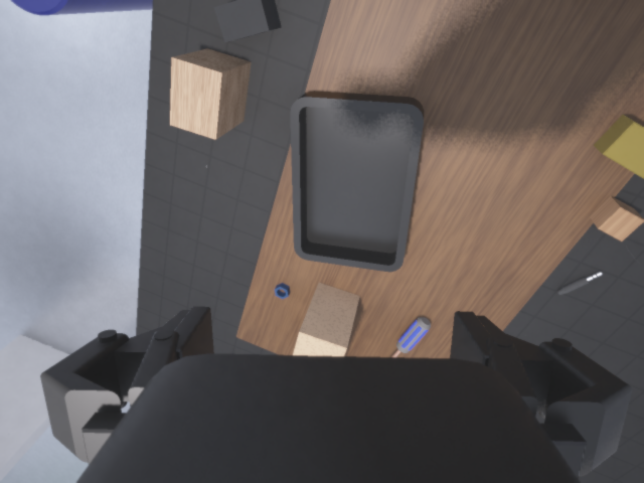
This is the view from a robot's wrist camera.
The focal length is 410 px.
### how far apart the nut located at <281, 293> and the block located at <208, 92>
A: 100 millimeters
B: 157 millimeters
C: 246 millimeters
C

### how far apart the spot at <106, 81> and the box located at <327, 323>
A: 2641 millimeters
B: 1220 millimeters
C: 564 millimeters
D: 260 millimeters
B

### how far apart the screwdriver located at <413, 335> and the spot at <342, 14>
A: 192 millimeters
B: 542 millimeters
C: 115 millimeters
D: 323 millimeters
D

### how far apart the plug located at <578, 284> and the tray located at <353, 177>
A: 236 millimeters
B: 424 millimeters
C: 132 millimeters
A

